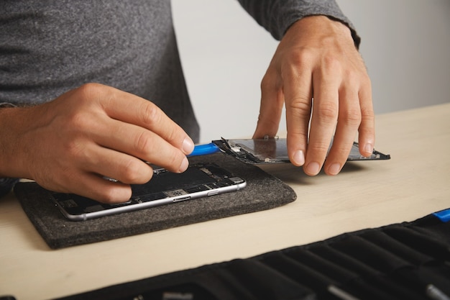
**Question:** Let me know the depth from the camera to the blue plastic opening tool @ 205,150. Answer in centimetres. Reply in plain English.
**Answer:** The camera is separated from the blue plastic opening tool @ 205,150 by 67.7 cm.

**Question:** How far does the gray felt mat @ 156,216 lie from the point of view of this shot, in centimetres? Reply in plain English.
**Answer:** The gray felt mat @ 156,216 has a depth from the camera of 59.1 cm.

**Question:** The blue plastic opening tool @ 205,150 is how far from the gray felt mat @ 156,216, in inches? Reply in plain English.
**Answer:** The direct distance between the gray felt mat @ 156,216 and the blue plastic opening tool @ 205,150 works out to 4.1 in.

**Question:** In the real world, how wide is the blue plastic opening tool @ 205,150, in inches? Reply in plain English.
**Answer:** In reality, the blue plastic opening tool @ 205,150 is 0.3 in wide.

